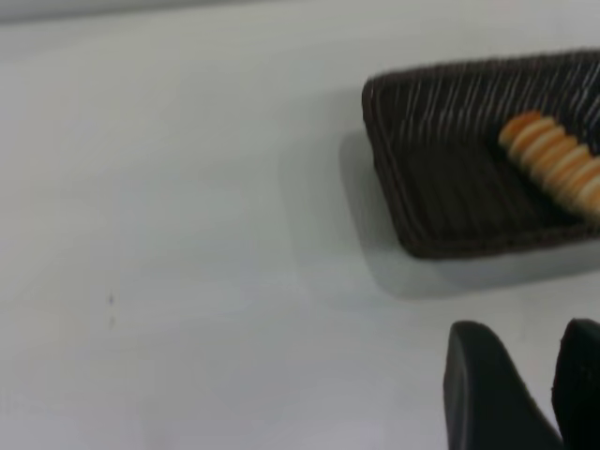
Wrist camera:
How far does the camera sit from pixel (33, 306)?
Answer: Its depth is about 20.0 inches.
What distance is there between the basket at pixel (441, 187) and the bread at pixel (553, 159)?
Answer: Roughly 4.2 inches in a straight line.
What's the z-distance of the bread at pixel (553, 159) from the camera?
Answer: Estimated at 21.7 inches.
